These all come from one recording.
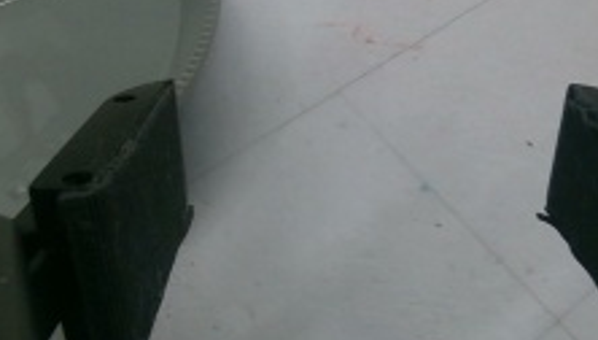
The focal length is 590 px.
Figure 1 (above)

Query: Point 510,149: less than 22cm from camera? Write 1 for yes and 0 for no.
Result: 1
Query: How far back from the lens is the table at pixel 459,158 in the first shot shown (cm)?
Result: About 17.2cm from the camera.
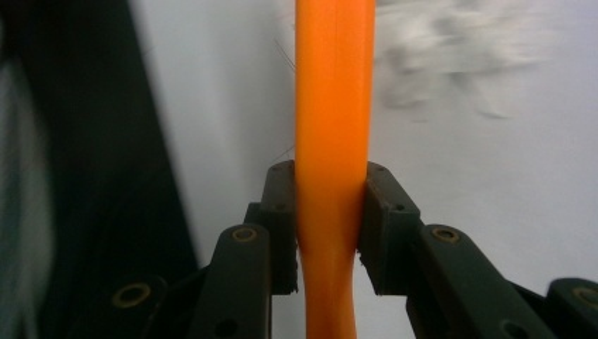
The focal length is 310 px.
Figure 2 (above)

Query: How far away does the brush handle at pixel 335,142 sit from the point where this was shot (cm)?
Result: The camera is 8.7cm from the brush handle at pixel 335,142.
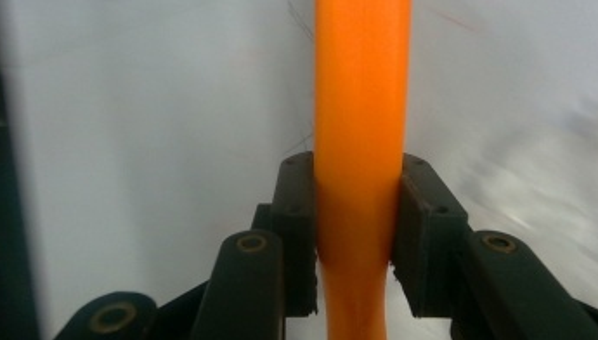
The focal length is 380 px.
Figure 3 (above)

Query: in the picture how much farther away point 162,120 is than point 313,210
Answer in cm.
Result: Looks like 10.1cm.
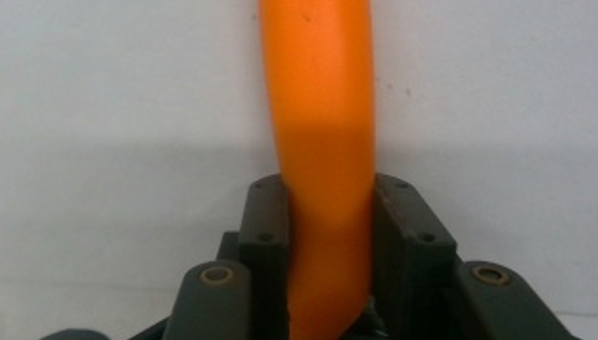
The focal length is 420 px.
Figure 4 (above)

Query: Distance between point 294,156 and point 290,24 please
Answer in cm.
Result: About 2.5cm, straight-line.
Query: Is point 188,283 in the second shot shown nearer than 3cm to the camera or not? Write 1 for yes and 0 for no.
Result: 0
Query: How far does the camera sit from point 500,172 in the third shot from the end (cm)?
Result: Maybe 18.5cm.
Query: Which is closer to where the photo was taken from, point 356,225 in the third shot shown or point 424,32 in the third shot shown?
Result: Going with point 356,225 in the third shot shown.
